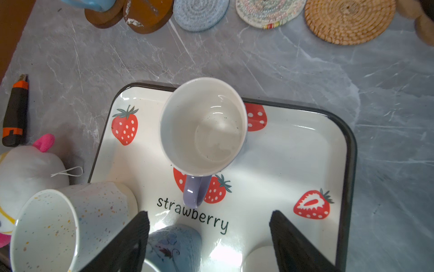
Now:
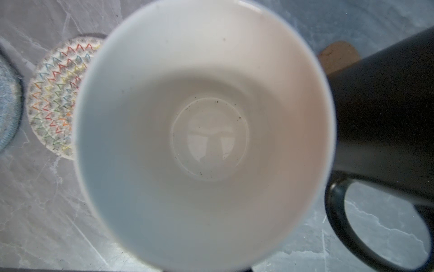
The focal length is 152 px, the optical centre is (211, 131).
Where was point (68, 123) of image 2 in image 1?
[256, 7]
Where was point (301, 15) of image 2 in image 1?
out of view
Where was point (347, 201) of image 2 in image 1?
out of view
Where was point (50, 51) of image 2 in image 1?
out of view
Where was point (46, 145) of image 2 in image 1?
[242, 18]
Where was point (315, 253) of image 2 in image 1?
out of view
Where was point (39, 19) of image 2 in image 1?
out of view
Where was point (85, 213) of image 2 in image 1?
[254, 60]
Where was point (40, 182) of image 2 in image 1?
[230, 42]
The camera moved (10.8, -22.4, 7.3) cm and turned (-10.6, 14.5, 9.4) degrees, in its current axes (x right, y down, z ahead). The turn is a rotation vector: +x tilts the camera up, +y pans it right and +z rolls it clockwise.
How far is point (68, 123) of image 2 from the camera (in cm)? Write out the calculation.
Same point in image 1: (256, 7)
Lens distortion: small, but non-square pixels can throw off triangulation
Depth by eye ≈ 13.7 cm
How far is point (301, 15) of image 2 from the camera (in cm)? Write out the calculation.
Same point in image 1: out of view, so can't triangulate
Depth by eye ≈ 14.6 cm
